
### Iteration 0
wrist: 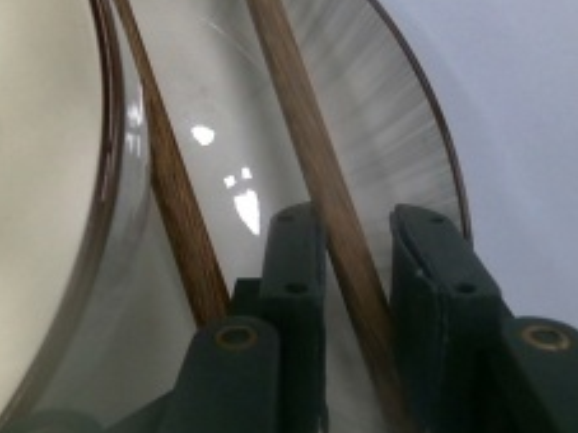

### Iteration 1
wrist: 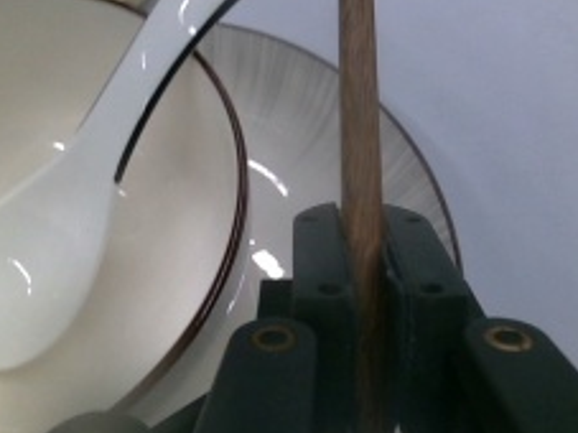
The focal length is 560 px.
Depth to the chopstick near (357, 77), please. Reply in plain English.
Approximately 10.3 centimeters.
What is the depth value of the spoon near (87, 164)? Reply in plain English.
Roughly 13.7 centimeters from the viewpoint.
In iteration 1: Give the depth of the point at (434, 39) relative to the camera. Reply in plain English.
Roughly 21.5 centimeters from the viewpoint.
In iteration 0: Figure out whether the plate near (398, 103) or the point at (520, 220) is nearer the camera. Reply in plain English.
Pretty sure it's the plate near (398, 103).
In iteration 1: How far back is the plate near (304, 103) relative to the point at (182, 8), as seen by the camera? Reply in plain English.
The plate near (304, 103) sits 5.9 centimeters further back.
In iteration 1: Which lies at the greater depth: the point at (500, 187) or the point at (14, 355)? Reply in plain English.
The point at (500, 187) lies farther out.
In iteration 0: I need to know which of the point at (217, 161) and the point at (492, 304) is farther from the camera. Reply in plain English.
The point at (217, 161) is further.
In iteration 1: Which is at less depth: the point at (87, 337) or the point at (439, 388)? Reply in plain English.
The nearer one is the point at (439, 388).
